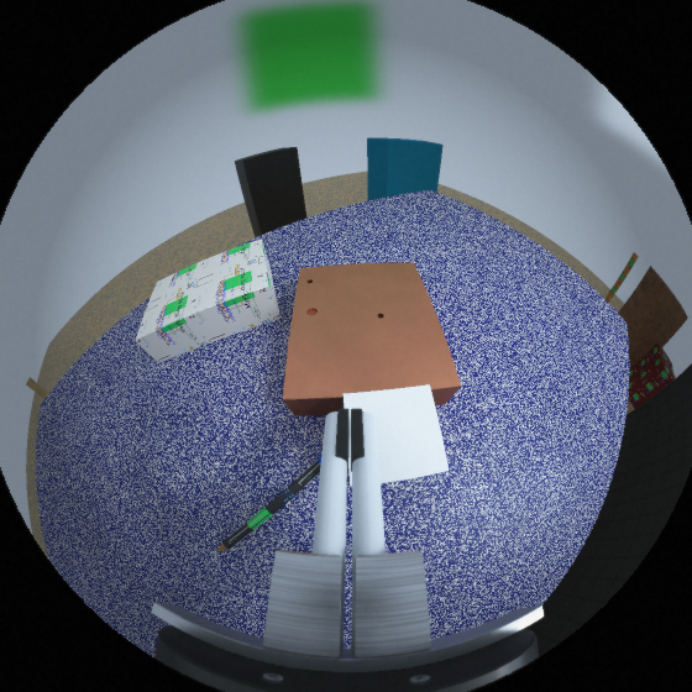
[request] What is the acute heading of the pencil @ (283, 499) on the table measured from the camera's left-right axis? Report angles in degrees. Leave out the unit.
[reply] 47
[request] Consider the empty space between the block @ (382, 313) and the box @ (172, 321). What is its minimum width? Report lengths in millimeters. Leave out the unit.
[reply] 26
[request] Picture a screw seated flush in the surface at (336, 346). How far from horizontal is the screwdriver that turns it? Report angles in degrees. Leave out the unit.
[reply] 90
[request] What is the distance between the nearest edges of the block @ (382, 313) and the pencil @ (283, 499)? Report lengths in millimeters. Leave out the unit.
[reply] 31
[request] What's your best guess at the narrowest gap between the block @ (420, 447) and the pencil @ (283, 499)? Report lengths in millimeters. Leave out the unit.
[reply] 10
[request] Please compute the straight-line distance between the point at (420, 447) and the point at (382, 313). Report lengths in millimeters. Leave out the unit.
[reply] 126
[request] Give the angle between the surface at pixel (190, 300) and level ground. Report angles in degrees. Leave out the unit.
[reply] 0
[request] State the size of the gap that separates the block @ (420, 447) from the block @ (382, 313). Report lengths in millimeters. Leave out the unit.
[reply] 4
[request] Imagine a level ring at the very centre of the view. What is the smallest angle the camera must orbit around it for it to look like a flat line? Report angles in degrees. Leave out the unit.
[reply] 54
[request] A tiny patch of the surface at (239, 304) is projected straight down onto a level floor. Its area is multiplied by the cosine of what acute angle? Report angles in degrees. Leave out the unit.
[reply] 89
